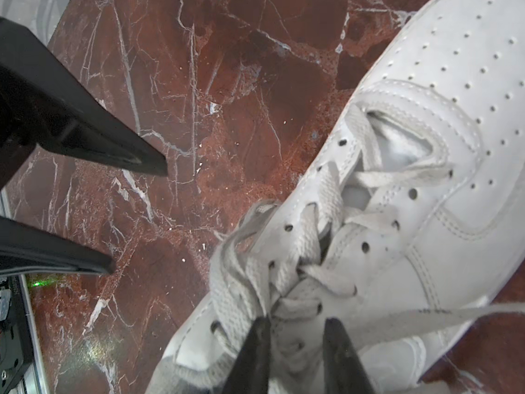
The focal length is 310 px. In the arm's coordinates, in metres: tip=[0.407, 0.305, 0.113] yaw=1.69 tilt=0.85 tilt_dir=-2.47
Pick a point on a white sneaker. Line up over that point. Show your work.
White sneaker: pixel (420, 204)
Spot straight below the gripper: (299, 327)
Gap right in the picture ≈ 0.035 m
Gap up in the picture ≈ 0.036 m
Picture right, in the arm's axes = (cos(yaw), sin(yaw)) = (cos(1.69), sin(1.69)) = (-0.119, 0.993)
Picture up, in the arm's axes = (-sin(yaw), cos(yaw)) = (-0.993, -0.119)
Move = gap right × picture right + gap up × picture up = 0.035 × (-0.119, 0.993) + 0.036 × (-0.993, -0.119) = (-0.040, 0.030) m
Target = tip + move = (0.407, 0.305) + (-0.040, 0.030) = (0.367, 0.335) m
Distance to move = √((-0.040)² + 0.030²) = 0.050 m
Lined up before the move (within 0.02 m)? 0.050 ≥ 0.02, so no
